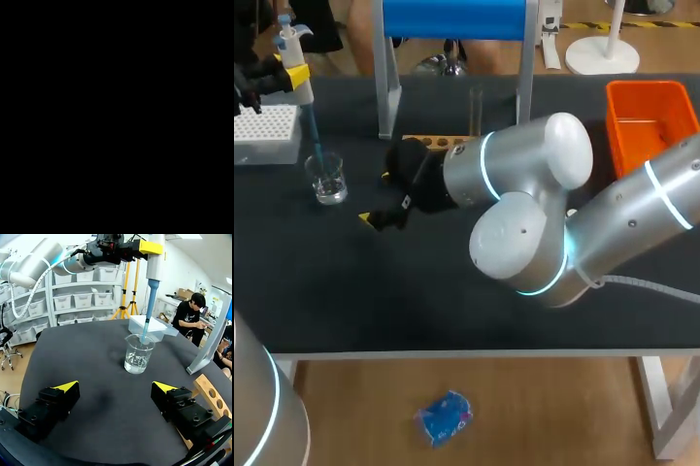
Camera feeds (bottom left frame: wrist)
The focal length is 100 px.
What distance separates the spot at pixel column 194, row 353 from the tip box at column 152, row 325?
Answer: 0.231 meters
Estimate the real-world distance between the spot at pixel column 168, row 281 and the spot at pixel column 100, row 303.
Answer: 2.122 meters
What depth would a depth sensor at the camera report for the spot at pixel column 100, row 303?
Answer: 1.520 meters
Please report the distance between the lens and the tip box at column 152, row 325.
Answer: 0.344 meters
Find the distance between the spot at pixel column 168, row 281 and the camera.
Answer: 2.087 meters
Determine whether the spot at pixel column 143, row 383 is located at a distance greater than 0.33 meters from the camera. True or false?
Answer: false
